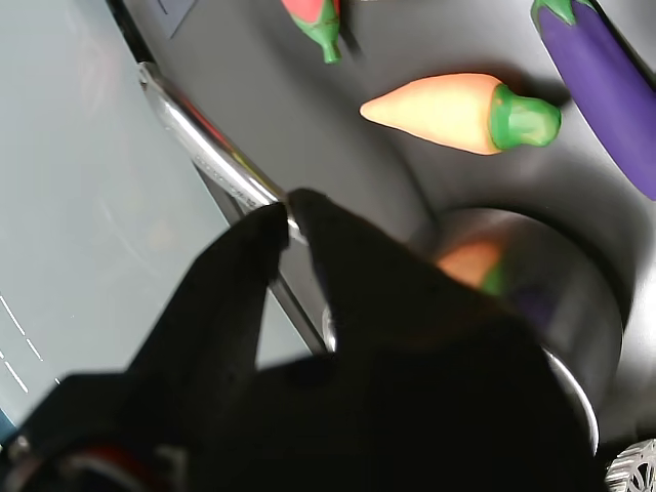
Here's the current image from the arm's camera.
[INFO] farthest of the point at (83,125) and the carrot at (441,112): The point at (83,125)
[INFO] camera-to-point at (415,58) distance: 255 mm
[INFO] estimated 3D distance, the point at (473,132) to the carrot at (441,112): 22 mm
